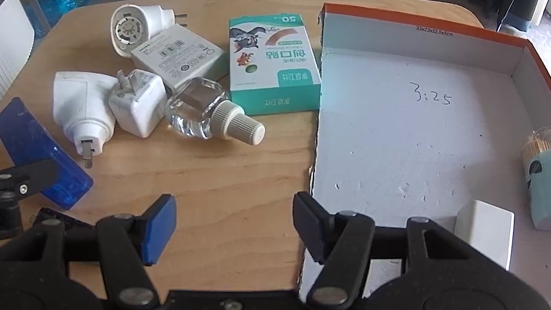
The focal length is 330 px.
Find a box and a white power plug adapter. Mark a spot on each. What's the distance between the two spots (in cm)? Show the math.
Box: at (274, 72), depth ~ 25.2 cm
White power plug adapter: at (138, 98), depth ~ 23.6 cm
Offset across the image ~ 10.3 cm
Depth offset = 25.2 - 23.6 = 1.6 cm
Distance = sqrt(offset across the image**2 + depth offset**2) = sqrt(10.3**2 + 1.6**2) = 10.4 cm
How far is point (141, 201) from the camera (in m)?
0.225
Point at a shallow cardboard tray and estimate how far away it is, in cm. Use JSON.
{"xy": [429, 108], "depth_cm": 24.8}
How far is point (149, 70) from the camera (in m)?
0.287
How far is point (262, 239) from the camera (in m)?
0.198
